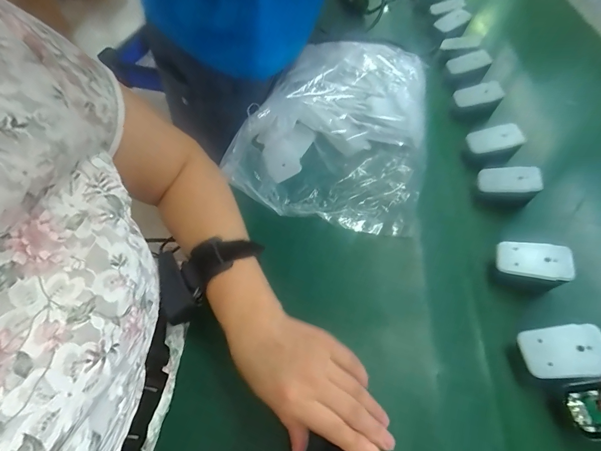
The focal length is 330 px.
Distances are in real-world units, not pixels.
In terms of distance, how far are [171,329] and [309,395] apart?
0.527 feet

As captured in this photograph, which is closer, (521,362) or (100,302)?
(100,302)

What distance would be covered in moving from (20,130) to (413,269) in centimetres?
35.9

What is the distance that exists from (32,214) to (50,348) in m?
0.069

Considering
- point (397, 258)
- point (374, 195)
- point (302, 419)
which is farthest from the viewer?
point (374, 195)

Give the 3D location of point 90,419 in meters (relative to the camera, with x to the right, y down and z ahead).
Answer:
(-0.110, 0.102, 0.171)

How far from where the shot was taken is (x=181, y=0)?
1.305ft

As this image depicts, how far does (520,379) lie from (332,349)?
0.638ft

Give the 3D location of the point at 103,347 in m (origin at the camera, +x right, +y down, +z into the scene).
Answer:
(-0.106, 0.066, 0.175)

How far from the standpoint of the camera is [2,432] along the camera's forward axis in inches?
5.44

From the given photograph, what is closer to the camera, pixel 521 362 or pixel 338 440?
pixel 338 440

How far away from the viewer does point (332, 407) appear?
9.81 inches

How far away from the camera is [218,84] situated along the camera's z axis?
47.9cm

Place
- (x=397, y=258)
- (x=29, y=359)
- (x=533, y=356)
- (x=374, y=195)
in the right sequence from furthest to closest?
(x=374, y=195)
(x=397, y=258)
(x=533, y=356)
(x=29, y=359)

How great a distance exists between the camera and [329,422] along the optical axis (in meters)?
0.243

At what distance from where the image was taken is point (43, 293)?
0.560ft

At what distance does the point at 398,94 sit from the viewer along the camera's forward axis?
46.6 cm

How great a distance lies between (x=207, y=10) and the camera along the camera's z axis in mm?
401

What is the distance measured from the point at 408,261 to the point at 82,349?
322 mm

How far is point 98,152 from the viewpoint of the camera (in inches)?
8.65

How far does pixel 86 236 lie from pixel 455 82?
66.3cm

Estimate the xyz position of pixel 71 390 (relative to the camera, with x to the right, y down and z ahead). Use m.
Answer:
(-0.110, 0.079, 0.157)

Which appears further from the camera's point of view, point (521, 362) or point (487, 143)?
point (487, 143)
